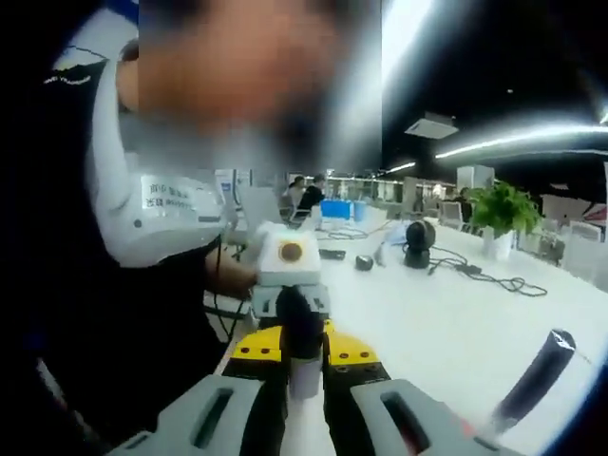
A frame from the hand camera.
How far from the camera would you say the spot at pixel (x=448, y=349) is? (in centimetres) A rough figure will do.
approximately 22 cm
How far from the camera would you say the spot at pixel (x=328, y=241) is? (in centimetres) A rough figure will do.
approximately 91 cm
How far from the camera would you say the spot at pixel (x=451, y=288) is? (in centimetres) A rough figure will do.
approximately 42 cm
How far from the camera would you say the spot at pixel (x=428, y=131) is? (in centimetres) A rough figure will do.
approximately 313 cm
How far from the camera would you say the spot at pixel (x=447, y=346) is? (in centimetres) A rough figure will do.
approximately 23 cm
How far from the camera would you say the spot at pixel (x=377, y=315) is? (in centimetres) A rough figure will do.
approximately 34 cm
